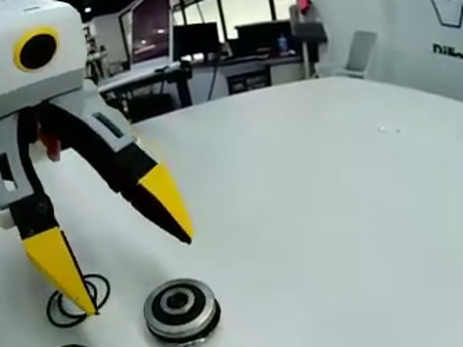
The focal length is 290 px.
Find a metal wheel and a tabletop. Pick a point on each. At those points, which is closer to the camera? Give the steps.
Metal wheel: pixel (183, 311), depth ≈ 15.3 cm
Tabletop: pixel (408, 217), depth ≈ 21.2 cm
Comparison: 15.3 < 21.2
Answer: metal wheel
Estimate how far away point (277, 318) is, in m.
0.161
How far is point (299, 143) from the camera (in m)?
0.394
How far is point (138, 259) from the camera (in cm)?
23.2
